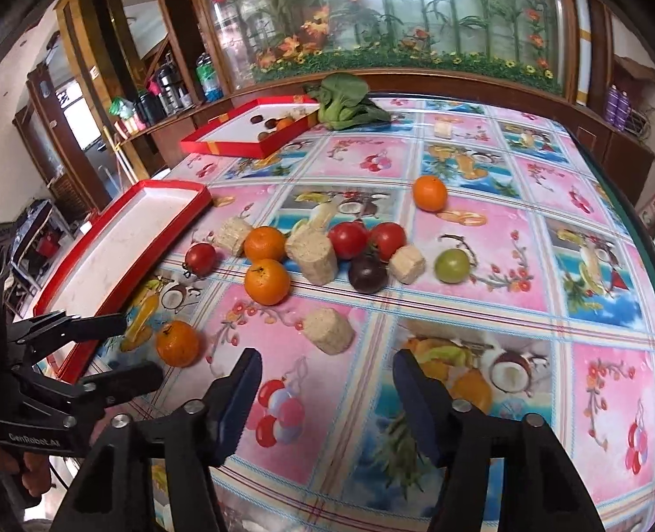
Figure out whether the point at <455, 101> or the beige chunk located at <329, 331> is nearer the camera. The beige chunk located at <329, 331>.
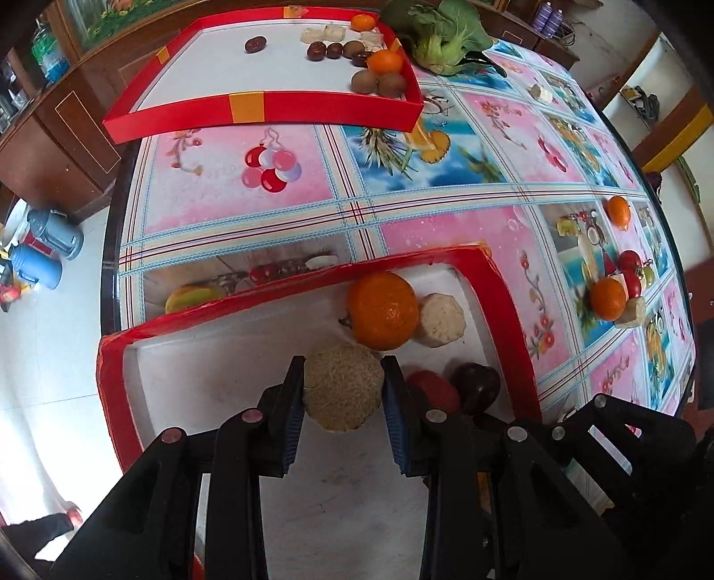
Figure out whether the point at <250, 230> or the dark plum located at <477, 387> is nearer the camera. The dark plum located at <477, 387>.
